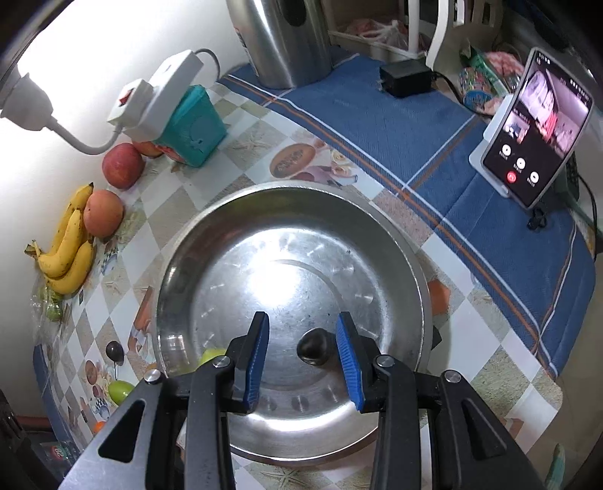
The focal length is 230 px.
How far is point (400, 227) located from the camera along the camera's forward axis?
7.46 inches

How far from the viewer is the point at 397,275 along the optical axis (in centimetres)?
16.2

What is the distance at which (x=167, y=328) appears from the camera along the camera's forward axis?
187mm

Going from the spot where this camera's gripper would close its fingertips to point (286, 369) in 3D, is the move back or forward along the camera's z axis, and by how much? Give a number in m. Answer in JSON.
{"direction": "forward", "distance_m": 0.050}

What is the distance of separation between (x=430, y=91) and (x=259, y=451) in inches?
18.19

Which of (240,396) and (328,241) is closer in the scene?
(240,396)

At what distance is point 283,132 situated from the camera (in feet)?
0.806

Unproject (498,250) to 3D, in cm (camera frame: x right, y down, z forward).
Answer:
(19.1, -0.9, 16.3)

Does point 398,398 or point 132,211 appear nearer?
point 398,398

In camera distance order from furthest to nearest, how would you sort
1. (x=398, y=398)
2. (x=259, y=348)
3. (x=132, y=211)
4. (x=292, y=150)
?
1. (x=132, y=211)
2. (x=292, y=150)
3. (x=259, y=348)
4. (x=398, y=398)

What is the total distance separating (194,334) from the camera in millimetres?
202

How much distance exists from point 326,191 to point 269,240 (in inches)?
2.75

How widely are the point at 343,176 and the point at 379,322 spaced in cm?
13.9

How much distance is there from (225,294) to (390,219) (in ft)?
0.546

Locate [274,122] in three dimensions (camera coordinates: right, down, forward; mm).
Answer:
(-33, -173, 254)

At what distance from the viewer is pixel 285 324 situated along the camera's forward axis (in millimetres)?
190

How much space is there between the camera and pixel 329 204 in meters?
0.182

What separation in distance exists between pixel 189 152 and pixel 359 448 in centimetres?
33.6

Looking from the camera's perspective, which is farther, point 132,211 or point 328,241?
point 132,211

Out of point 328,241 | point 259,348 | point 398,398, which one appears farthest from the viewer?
point 328,241

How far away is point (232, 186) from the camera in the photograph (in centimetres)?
23.9

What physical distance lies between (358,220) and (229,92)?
32.8 cm

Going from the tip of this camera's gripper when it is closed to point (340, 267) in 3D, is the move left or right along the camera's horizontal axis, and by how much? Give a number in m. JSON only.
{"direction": "right", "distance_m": 0.033}

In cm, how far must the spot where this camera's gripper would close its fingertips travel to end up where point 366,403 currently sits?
6.9

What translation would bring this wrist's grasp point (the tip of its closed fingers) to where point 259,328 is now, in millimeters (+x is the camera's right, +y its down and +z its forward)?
(-20, -4, -26)

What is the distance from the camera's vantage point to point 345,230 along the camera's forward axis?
189 millimetres

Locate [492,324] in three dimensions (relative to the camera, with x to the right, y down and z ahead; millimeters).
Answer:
(173, 59, 148)
